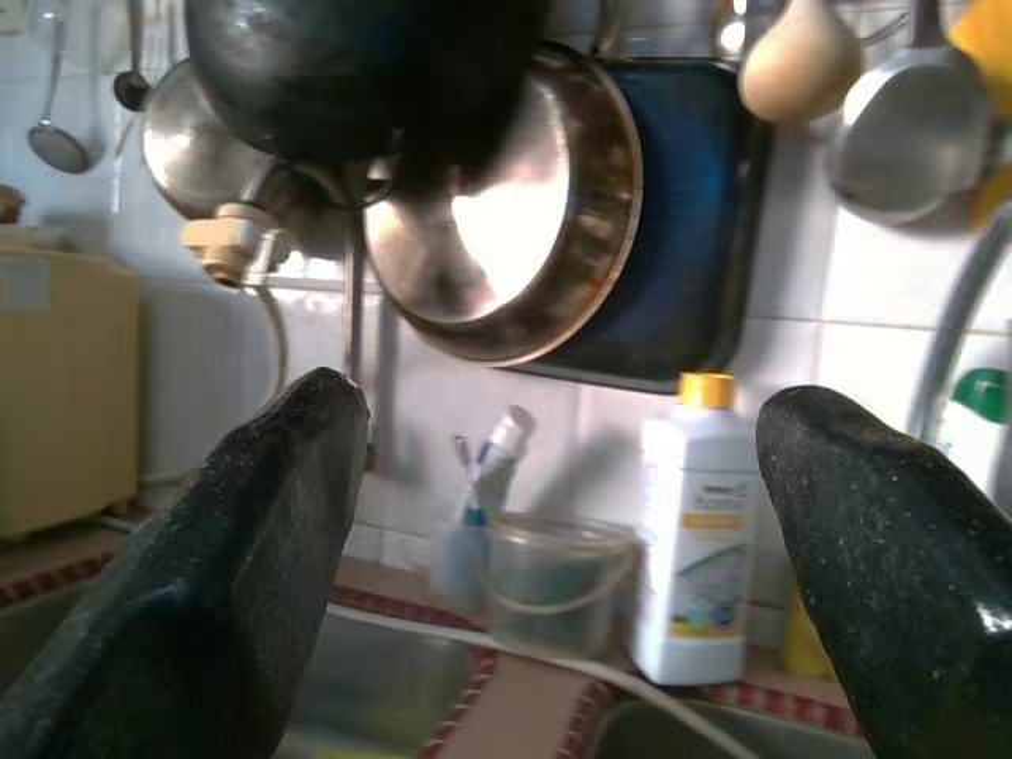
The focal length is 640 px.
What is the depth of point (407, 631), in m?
0.53
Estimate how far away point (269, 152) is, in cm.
49.6
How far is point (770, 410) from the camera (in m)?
0.10
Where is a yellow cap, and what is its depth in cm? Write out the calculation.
Pixel: (704, 391)
Opposite edges: (680, 391), (734, 391)
Size in pixels = 734 − 680 = 54 px
Real size ≈ 3.9 cm
Depth = focal length × real size ÷ size in pixels = 640 × 3.9 ÷ 54 = 46.2 cm
